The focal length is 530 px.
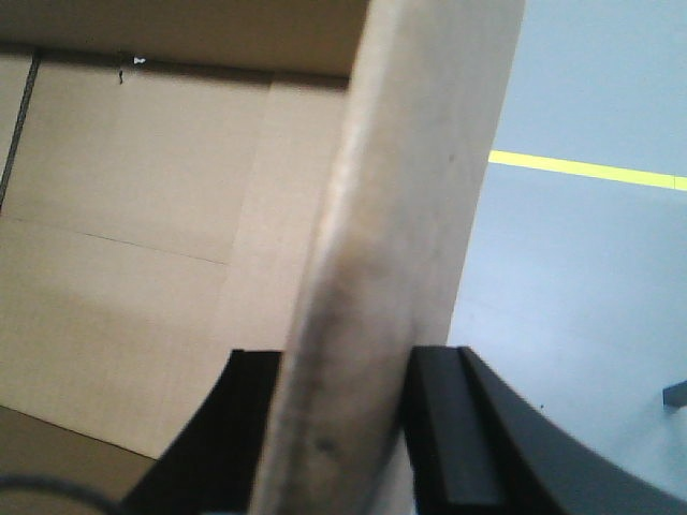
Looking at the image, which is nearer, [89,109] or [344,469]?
[344,469]

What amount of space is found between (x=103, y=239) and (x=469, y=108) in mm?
316

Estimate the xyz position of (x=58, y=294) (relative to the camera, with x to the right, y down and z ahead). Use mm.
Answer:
(-206, 40, 387)

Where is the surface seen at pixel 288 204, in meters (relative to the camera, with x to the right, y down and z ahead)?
(-0.035, -0.023, 0.346)

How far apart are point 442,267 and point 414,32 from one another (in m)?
0.079

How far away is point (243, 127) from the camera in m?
0.368

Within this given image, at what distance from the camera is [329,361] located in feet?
0.243

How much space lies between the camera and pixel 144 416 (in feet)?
1.145

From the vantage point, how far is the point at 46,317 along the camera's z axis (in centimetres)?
38.6

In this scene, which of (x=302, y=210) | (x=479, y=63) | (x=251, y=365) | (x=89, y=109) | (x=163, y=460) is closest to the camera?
(x=163, y=460)

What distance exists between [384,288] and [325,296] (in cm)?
1.5

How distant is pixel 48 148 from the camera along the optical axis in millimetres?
409

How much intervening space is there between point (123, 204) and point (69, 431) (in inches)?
6.34

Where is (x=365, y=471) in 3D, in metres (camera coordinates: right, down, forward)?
(0.004, 0.040, 0.090)

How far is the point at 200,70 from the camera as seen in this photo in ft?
1.256

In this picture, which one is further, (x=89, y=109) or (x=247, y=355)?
(x=89, y=109)

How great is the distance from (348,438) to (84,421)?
344 mm

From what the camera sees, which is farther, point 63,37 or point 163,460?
point 63,37

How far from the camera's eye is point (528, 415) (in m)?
0.083

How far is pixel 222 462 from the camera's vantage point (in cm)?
8.0

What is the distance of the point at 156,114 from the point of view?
1.278 feet

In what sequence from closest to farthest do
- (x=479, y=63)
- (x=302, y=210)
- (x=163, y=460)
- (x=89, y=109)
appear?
(x=163, y=460), (x=479, y=63), (x=302, y=210), (x=89, y=109)

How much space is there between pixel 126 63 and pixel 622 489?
0.420m
